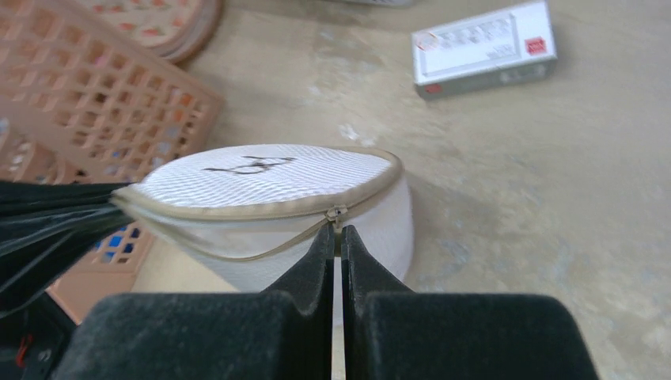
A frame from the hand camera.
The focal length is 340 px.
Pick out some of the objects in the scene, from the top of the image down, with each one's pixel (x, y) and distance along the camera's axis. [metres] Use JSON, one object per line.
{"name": "white rectangular box", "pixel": [515, 44], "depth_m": 0.281}
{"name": "pink plastic basket", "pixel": [81, 101], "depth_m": 0.311}

